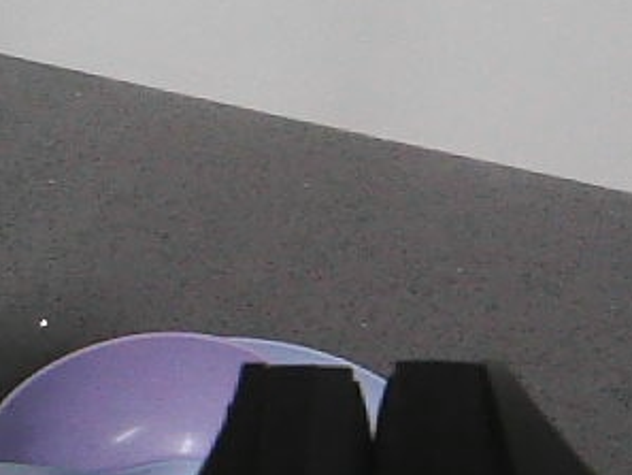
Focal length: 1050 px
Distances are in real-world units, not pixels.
Q: Point (611, 199) to point (456, 231), how far?
A: 0.121 meters
Q: What distance separates point (207, 369) from the camera?
A: 0.473 meters
Q: From where this photo was taken, how far away is point (456, 231)?
A: 0.664 meters
Q: Depth to point (611, 199), please.
A: 0.707 meters
Q: Range to point (573, 94)?
A: 0.696 meters
Q: closer one? point (135, 448) / point (620, 52)
A: Point (135, 448)
Q: Distance of point (481, 54) from the lens?
A: 0.706 meters
